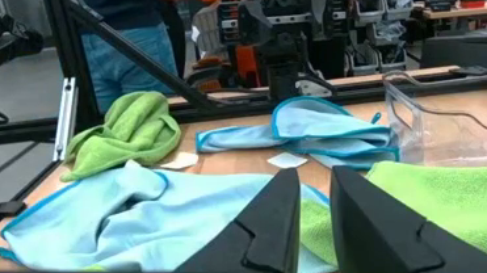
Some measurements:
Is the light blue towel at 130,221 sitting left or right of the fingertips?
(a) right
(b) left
(b) left
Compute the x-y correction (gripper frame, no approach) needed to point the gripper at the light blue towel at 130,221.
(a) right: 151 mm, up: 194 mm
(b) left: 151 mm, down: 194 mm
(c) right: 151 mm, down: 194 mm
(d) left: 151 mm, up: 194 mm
(b) left: 151 mm, down: 194 mm
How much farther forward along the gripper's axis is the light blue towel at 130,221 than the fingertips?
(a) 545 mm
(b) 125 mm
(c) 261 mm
(c) 261 mm
